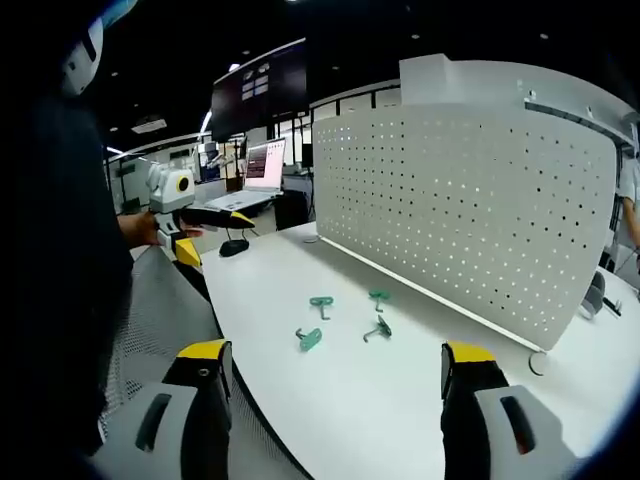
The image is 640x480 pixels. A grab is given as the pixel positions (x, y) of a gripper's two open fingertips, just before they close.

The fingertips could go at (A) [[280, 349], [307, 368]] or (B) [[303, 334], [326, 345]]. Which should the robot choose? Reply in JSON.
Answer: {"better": "B", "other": "misses"}

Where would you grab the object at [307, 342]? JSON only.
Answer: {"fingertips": [[301, 334], [323, 348]]}

